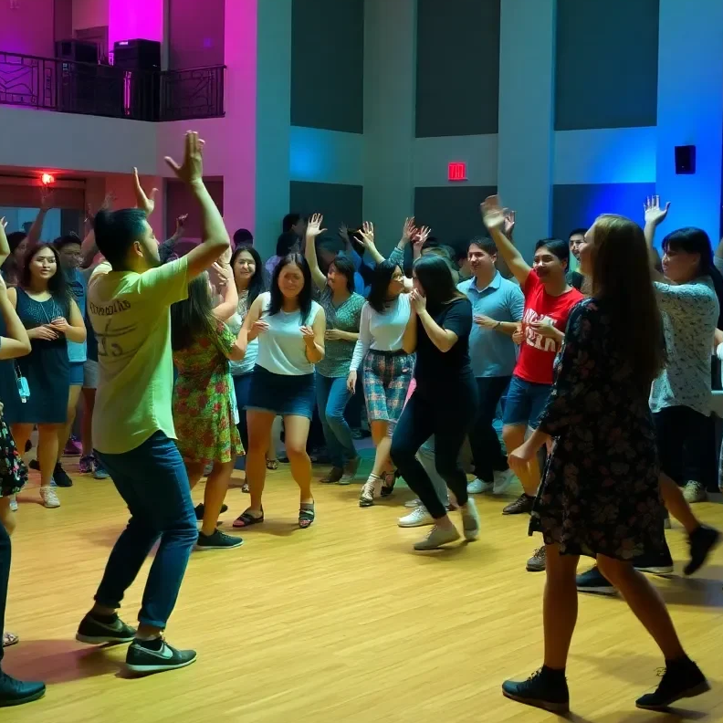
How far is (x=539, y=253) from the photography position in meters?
6.17

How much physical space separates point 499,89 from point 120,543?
991 cm

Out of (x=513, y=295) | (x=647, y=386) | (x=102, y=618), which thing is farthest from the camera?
(x=513, y=295)

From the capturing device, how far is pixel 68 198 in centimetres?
1518

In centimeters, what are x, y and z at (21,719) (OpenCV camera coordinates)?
(-110, 115, 366)

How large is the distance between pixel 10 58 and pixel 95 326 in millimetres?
12125

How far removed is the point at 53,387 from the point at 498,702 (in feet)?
12.9

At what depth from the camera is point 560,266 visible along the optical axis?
20.1 ft

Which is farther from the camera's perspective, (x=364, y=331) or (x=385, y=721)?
(x=364, y=331)

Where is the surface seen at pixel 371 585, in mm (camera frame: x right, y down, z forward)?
(48, 1058, 5411)

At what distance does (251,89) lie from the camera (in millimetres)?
12873

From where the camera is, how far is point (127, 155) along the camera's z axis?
44.9 ft

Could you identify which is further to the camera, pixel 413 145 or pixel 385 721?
pixel 413 145

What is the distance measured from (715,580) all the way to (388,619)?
1.75 meters

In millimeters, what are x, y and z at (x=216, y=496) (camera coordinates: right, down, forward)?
(-754, 701, 5918)

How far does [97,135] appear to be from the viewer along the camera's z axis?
13.3 m

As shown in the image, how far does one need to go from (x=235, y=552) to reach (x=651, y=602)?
109 inches

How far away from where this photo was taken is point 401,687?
407 centimetres

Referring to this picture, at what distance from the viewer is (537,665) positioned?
14.2 ft

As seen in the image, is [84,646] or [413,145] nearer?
[84,646]

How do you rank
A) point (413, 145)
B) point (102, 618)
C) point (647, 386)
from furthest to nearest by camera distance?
point (413, 145) → point (102, 618) → point (647, 386)

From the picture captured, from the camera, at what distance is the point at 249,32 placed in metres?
12.9

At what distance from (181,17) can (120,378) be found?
11384 mm
